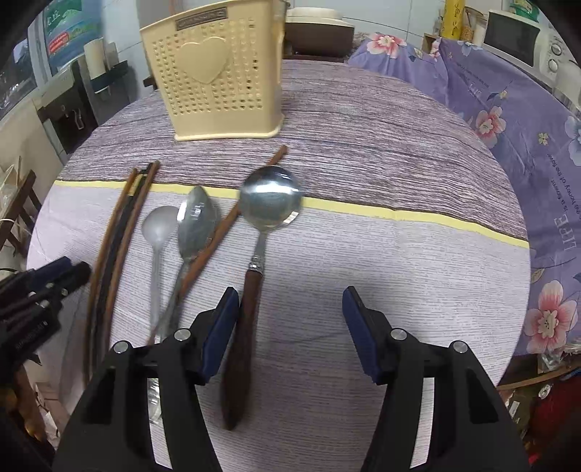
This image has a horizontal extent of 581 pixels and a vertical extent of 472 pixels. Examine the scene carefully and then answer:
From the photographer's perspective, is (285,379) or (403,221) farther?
(403,221)

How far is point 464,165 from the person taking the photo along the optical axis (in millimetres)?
201

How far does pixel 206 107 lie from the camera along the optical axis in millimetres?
197

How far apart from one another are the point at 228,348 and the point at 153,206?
0.14 meters

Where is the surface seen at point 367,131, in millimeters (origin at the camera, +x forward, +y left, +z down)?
(234, -91, -121)

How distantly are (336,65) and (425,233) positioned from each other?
51.5 cm

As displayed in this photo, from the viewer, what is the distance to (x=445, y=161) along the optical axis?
20.2 cm

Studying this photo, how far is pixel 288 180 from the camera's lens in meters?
0.15

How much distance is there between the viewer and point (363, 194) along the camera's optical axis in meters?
0.17

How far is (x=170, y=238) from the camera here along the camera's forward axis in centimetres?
15.2

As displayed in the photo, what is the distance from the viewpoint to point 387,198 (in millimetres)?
172

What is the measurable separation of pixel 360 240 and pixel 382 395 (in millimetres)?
101

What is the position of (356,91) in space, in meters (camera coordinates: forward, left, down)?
(0.322, -0.114, -0.251)

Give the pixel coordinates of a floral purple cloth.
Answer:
(508, 127)

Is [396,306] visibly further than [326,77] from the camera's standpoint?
No

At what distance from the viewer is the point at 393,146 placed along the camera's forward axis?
21.6 cm

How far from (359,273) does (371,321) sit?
0.05 m

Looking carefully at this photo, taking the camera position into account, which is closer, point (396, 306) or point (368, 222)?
point (396, 306)

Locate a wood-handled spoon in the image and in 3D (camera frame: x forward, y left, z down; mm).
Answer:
(271,203), at (150, 13, -21)
